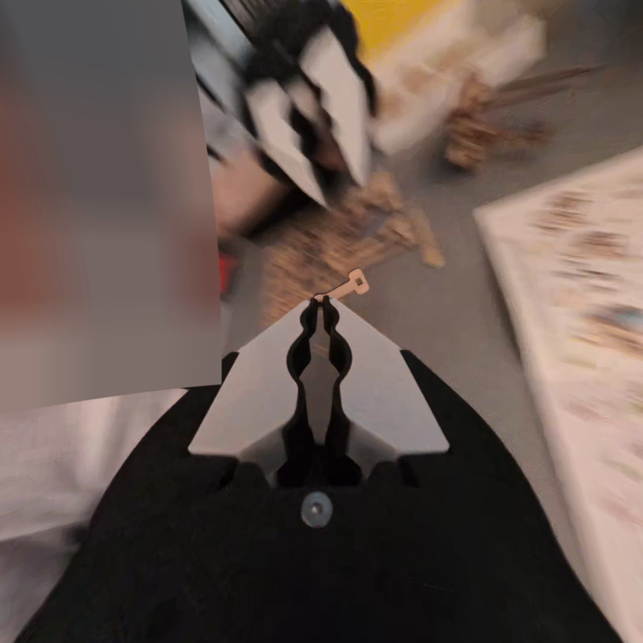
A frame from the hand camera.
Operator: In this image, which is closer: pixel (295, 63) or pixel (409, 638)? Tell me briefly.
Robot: Comparing pixel (295, 63) and pixel (409, 638), the smaller distance from the camera belongs to pixel (409, 638).
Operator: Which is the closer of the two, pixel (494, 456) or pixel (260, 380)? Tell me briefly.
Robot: Between pixel (260, 380) and pixel (494, 456), the nearer to the camera turns out to be pixel (494, 456).
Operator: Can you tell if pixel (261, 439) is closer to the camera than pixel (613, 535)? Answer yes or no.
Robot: Yes.
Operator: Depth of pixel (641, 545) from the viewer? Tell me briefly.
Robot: The z-distance from the camera to pixel (641, 545) is 12.2 cm.
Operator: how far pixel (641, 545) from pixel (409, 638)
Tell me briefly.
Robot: From pixel (641, 545) to pixel (409, 638) it is 16.9 cm.
